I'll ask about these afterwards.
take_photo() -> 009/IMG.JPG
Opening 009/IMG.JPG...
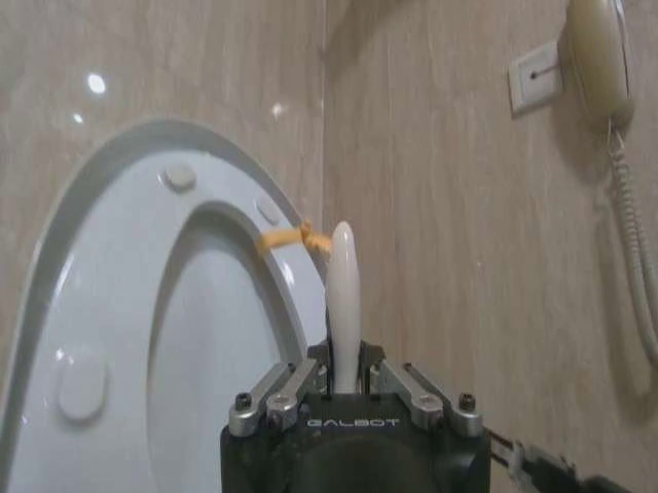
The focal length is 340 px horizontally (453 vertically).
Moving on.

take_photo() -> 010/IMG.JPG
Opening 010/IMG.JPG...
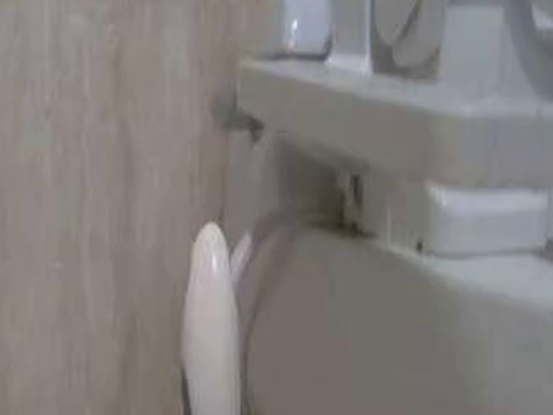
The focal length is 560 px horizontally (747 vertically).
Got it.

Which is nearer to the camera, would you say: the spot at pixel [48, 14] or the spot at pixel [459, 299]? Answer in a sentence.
Out of the spot at pixel [48, 14] and the spot at pixel [459, 299], closest to the camera is the spot at pixel [459, 299].
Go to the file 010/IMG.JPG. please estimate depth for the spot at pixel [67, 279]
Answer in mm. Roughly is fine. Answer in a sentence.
The spot at pixel [67, 279] sits 640mm from the camera.
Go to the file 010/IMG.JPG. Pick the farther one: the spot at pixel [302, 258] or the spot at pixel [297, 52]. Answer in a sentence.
Of the spot at pixel [302, 258] and the spot at pixel [297, 52], the one sitting further away is the spot at pixel [297, 52].
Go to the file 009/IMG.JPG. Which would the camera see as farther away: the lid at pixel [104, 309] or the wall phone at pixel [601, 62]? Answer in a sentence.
Comparing the lid at pixel [104, 309] with the wall phone at pixel [601, 62], the object at greater depth is the wall phone.
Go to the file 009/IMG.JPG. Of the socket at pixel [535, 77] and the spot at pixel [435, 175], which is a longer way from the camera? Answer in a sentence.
Depth comparison of the socket at pixel [535, 77] and the spot at pixel [435, 175]: the farther is the spot at pixel [435, 175].
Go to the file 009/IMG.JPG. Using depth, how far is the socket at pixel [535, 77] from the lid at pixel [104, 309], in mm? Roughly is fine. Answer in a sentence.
The lid at pixel [104, 309] lies at a distance from the socket at pixel [535, 77] of about 762mm.
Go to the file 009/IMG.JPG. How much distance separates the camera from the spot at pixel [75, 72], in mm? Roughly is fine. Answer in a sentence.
The distance from the camera to the spot at pixel [75, 72] is 526mm.
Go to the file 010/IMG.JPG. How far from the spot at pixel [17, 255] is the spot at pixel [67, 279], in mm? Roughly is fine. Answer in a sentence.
Going straight from the spot at pixel [67, 279] to the spot at pixel [17, 255] covers 61mm.
